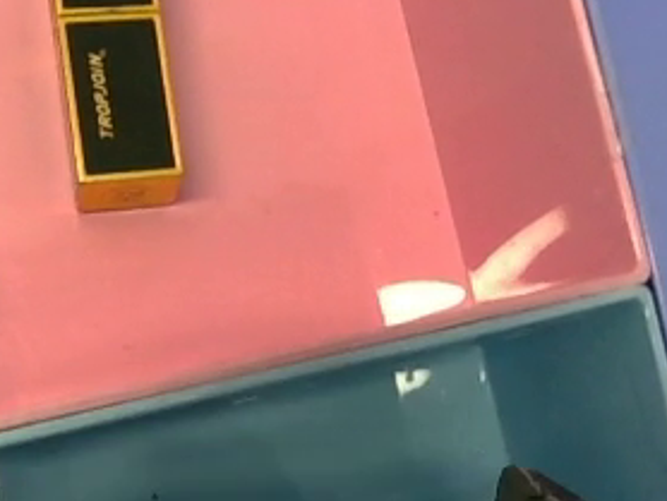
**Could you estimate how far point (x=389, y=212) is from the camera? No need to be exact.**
about 244 millimetres

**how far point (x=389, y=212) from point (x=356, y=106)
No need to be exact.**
about 28 millimetres

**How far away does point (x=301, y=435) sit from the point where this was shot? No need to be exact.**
about 225 millimetres

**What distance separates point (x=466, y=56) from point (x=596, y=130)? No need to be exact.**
about 51 millimetres

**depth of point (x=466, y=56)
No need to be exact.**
about 231 millimetres

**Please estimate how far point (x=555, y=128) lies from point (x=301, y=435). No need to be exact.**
about 90 millimetres

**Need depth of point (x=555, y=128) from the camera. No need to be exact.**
about 201 millimetres

